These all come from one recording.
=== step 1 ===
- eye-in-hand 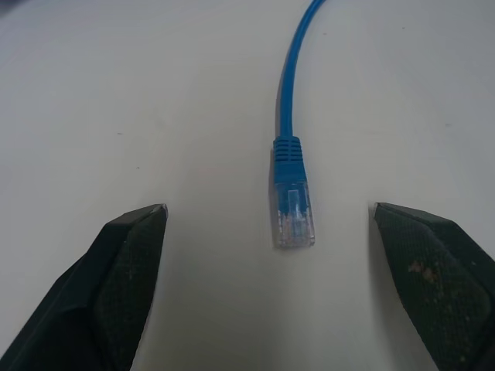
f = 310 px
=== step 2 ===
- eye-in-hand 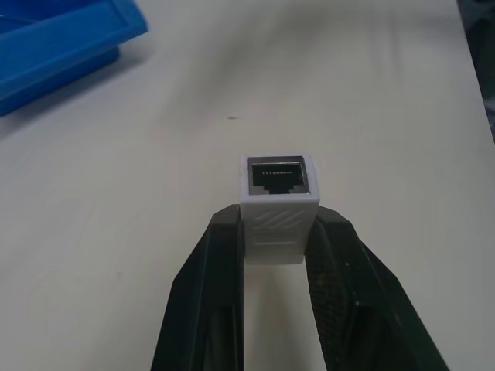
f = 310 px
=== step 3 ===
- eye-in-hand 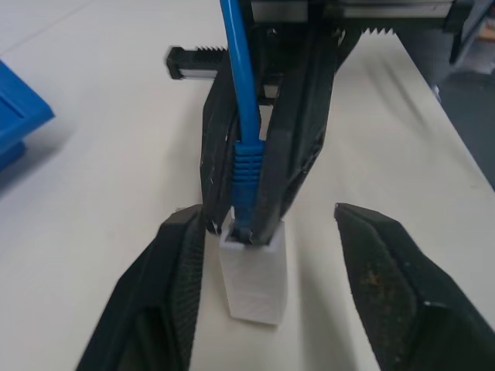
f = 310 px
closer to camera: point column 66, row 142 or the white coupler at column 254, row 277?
white coupler at column 254, row 277
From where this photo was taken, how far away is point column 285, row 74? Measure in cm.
9.7
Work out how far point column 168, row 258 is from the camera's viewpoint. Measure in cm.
6.9
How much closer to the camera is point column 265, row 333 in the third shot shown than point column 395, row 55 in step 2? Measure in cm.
13.2
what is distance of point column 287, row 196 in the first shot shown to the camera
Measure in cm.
9.6
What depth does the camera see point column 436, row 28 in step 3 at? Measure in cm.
10.4
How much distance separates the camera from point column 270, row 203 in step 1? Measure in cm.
10.5
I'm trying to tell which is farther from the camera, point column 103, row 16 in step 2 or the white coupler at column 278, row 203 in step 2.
point column 103, row 16 in step 2
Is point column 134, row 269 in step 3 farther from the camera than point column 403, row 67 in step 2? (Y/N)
N.
